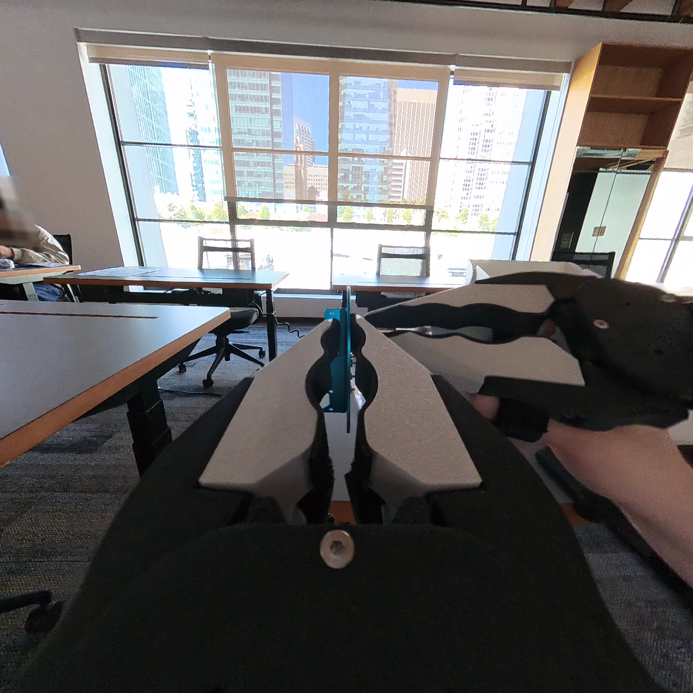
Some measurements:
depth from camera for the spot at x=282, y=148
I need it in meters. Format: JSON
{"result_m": 3.36}
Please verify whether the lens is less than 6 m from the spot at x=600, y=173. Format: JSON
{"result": true}
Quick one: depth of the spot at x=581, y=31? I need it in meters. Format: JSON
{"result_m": 2.82}
